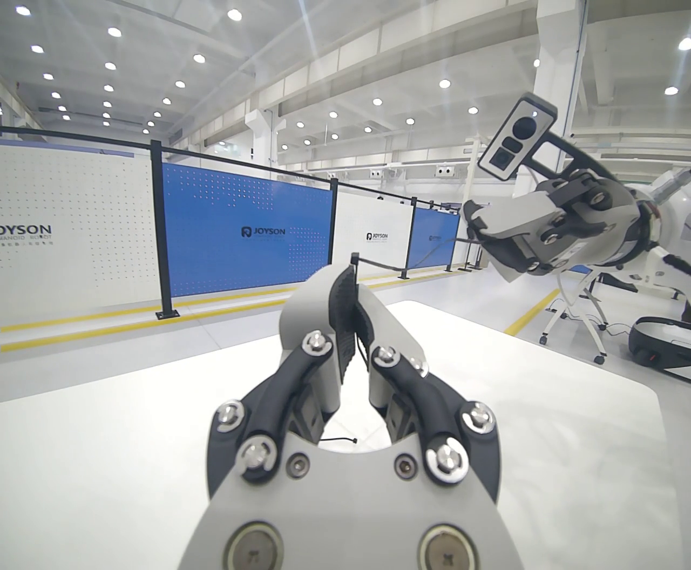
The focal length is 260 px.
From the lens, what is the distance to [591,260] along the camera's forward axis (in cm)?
18.5

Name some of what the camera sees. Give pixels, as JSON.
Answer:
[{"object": "black zip tie", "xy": [353, 258]}]

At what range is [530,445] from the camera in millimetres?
309

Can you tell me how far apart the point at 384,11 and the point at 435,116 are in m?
2.23

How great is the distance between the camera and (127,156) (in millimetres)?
1575

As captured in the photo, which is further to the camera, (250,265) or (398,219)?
(398,219)

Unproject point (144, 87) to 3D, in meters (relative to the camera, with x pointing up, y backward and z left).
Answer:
(4.274, -5.171, 4.468)

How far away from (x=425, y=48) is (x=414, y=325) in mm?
6540

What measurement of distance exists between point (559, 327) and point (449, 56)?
5604 millimetres

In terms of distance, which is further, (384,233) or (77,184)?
(384,233)

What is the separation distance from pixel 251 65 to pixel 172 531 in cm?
742.5

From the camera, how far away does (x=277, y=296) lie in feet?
8.11

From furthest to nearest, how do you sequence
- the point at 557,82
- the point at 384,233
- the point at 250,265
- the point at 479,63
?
1. the point at 479,63
2. the point at 557,82
3. the point at 384,233
4. the point at 250,265

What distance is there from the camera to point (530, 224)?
0.471ft

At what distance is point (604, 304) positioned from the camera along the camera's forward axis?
9.557 feet

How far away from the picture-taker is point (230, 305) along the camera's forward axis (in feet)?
7.08

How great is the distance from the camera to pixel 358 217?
283.3 centimetres

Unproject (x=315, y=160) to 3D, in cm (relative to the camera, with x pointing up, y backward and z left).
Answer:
(311.7, -637.2, 88.7)
